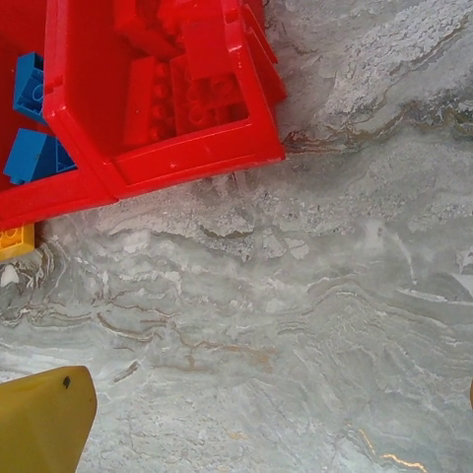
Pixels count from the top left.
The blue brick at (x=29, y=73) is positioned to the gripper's left.
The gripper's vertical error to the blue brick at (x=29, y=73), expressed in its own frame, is 6.1 cm up.
